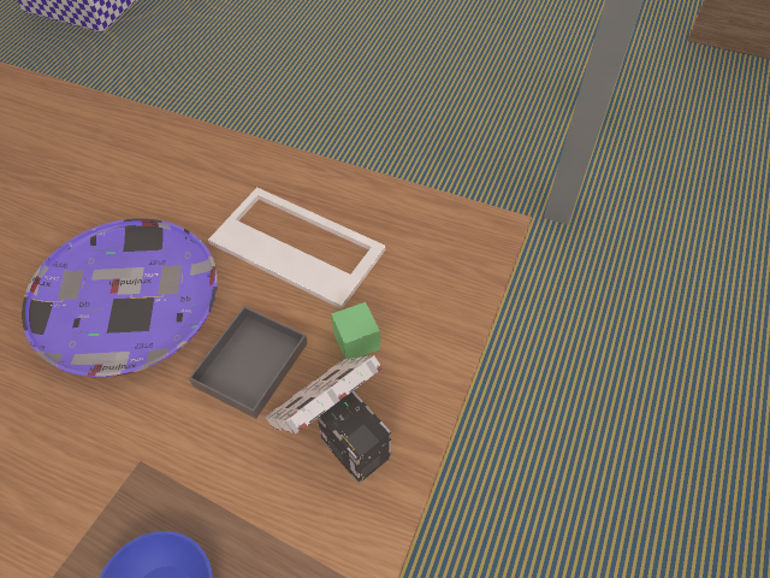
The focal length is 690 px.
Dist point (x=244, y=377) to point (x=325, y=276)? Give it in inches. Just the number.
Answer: 6.8
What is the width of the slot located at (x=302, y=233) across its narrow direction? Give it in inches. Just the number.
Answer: 2.1
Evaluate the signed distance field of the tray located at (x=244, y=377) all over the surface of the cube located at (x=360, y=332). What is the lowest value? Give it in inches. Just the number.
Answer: 1.4
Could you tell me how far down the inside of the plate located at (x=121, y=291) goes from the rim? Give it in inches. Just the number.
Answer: 0.7
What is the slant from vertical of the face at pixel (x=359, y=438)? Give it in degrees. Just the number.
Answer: 90
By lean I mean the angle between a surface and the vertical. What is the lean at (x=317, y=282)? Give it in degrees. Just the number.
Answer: 90
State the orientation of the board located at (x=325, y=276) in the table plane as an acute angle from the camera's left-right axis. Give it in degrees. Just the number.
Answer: 30
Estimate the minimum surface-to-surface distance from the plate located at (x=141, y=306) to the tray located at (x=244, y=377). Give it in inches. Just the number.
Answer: 1.2
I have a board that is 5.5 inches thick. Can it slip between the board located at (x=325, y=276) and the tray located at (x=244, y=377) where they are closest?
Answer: No
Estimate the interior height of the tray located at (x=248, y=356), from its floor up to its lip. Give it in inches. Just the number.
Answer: 0.8
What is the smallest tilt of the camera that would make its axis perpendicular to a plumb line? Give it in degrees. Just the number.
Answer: 55
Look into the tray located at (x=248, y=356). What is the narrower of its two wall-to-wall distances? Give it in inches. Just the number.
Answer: 3.5
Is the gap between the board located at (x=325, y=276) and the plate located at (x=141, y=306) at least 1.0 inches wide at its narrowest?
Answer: No
